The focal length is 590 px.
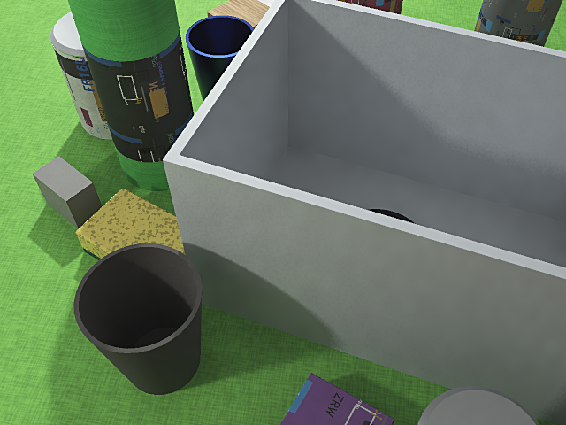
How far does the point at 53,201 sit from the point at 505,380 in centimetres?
40.1

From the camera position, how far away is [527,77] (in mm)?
441

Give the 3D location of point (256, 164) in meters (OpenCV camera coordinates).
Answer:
(-0.023, -0.042, 0.513)

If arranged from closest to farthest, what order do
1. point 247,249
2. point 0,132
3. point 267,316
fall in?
point 247,249
point 267,316
point 0,132

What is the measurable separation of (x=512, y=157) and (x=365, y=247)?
225 millimetres

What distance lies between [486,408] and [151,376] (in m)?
0.216

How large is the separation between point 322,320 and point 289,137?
21.8cm

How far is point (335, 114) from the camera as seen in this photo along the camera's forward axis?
0.542 m

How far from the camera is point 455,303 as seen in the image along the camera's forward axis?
1.171 feet

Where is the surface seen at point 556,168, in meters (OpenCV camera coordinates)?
(0.233, -0.037, 0.494)

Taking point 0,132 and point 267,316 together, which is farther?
point 0,132

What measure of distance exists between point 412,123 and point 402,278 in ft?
0.663

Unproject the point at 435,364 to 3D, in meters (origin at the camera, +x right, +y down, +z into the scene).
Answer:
(0.110, 0.109, 0.423)

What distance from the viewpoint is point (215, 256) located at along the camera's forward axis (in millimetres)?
422

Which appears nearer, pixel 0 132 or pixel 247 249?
pixel 247 249

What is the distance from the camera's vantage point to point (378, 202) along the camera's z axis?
551mm

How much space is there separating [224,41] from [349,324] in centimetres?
31.9

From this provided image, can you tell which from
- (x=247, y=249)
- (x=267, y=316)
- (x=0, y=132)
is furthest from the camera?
(x=0, y=132)

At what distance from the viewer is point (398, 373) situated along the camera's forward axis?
0.451 metres

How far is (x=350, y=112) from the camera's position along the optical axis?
533 millimetres

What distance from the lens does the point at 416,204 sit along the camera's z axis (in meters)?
0.549

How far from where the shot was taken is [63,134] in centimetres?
61.2
